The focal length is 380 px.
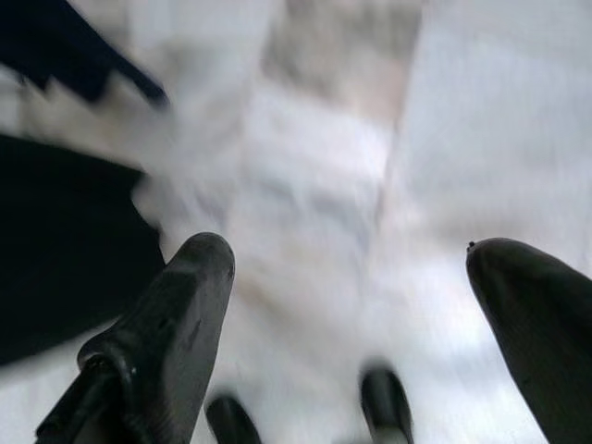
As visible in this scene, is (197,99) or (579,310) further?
(197,99)

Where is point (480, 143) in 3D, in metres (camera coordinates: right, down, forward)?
(0.324, -0.131, 0.653)

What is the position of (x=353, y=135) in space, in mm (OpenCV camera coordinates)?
(110, -158, 714)

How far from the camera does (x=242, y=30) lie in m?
0.838

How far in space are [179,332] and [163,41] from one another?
98.1 centimetres

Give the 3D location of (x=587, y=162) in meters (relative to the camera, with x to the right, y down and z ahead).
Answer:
(0.481, -0.093, 0.613)

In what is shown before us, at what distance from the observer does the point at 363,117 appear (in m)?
0.716

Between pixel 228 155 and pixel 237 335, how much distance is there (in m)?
0.366

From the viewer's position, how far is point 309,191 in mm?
718

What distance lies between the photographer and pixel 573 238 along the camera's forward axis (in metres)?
0.600

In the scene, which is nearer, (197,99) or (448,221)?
(448,221)

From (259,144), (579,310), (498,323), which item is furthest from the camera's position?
(259,144)

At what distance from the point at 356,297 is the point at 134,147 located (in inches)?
23.80

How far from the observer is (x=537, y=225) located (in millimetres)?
613

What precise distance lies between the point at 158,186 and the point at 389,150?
1.651 feet

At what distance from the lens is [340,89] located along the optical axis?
74.1 cm

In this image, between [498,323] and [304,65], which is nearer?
[498,323]

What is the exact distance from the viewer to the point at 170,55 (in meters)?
0.875

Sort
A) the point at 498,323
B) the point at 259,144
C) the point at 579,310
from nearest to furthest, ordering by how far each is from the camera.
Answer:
the point at 579,310, the point at 498,323, the point at 259,144

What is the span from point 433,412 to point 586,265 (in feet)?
1.108

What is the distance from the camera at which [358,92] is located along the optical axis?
729 mm

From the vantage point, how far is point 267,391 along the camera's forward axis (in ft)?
2.183

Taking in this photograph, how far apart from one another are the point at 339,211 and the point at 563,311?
629 millimetres
